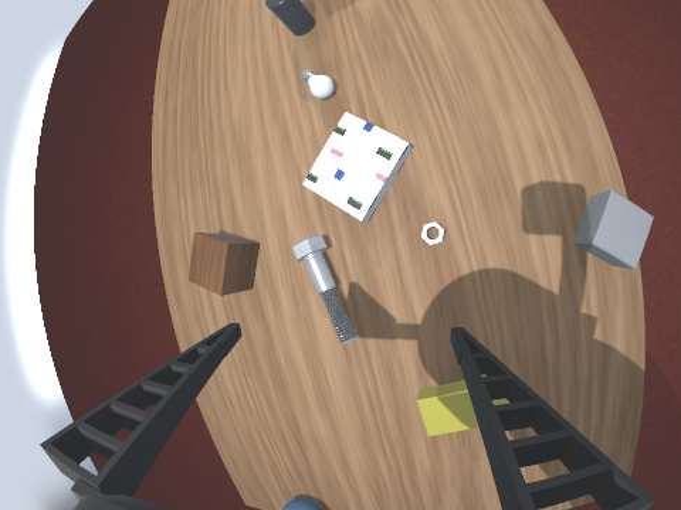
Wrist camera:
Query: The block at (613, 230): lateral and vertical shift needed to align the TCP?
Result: Move the gripper 206 mm right and 40 mm up.
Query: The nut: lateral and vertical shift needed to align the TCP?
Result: Move the gripper 59 mm right and 23 mm up.
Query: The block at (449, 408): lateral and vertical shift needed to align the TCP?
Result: Move the gripper 82 mm right and 138 mm down.
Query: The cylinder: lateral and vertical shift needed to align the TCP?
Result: Move the gripper 88 mm left and 269 mm up.
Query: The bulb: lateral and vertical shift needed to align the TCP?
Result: Move the gripper 50 mm left and 168 mm up.
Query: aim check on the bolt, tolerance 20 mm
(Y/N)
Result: N.
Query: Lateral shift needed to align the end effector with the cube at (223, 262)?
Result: Roughly 144 mm left.
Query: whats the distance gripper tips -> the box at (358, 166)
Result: 182 mm from the fingertips.
